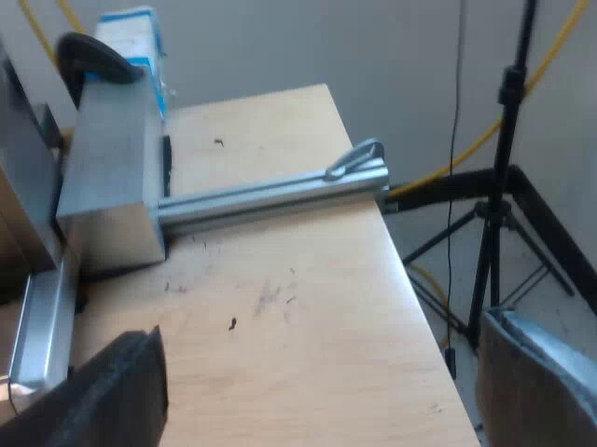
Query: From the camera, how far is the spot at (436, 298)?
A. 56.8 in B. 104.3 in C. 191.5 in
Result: A
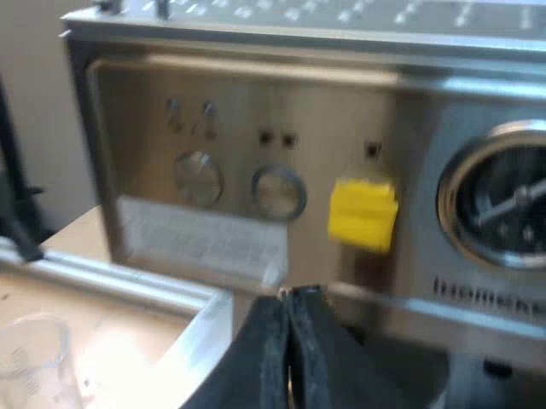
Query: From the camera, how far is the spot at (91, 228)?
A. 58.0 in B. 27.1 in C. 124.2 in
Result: B
